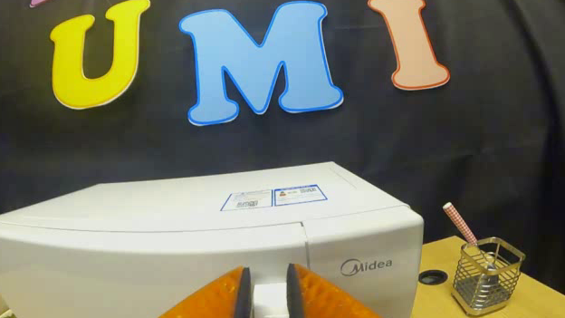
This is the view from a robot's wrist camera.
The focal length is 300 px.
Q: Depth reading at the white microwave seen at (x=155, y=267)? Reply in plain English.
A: Around 15.0 centimeters.
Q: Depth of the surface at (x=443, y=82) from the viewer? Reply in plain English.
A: Maybe 60.1 centimeters.
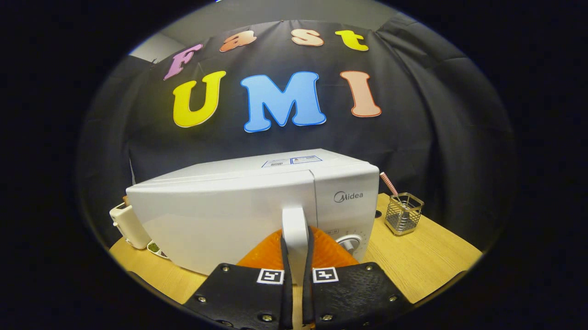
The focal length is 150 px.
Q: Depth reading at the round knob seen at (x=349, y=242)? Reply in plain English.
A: Around 15.4 centimeters.
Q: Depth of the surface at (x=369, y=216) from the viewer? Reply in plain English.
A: Maybe 15.2 centimeters.
